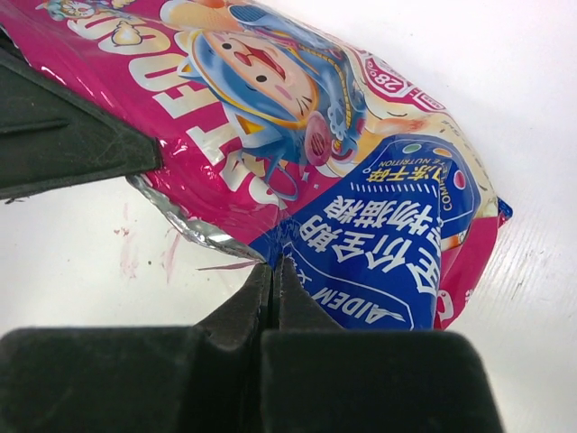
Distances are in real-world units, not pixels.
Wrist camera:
dist point (554, 31) to point (513, 344) = 12.4 inches
lens-to-point (428, 64) distance = 15.0 inches
point (554, 323) observed depth = 13.3 inches
front-most of point (513, 344), point (93, 201) = Point (513, 344)
